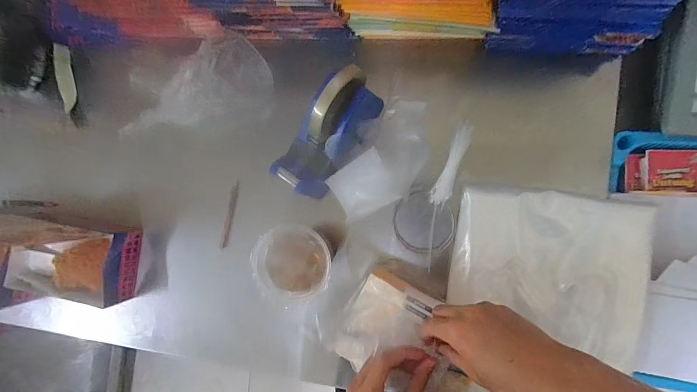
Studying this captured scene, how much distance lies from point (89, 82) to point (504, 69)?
0.63 m

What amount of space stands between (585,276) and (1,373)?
181.3cm

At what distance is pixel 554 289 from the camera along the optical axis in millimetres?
388

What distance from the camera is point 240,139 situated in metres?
0.47

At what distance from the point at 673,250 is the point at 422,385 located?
31.6 cm

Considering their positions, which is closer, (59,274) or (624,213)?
(624,213)

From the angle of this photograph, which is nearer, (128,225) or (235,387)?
(128,225)

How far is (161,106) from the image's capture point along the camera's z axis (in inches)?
18.95

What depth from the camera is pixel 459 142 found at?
0.42 m

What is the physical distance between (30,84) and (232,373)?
4.174ft

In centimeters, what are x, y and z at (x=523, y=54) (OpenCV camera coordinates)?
(21.6, -17.5, 40.5)

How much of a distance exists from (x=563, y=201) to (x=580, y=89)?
142 mm

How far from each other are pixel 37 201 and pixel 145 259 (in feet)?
0.70

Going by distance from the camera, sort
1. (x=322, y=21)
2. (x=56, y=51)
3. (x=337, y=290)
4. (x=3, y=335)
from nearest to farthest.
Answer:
(x=322, y=21) → (x=337, y=290) → (x=56, y=51) → (x=3, y=335)

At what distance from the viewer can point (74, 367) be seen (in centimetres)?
128.4

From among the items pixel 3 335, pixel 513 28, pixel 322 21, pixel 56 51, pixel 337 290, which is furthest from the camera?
pixel 3 335

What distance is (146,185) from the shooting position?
0.53m

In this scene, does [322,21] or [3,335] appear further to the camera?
[3,335]

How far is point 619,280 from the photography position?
0.37m

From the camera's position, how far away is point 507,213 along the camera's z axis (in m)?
0.40

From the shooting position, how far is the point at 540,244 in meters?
0.39

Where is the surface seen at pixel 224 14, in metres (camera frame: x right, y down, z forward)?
(-0.152, -0.224, 0.406)

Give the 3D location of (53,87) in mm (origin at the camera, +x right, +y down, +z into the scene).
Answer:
(-482, -178, 538)
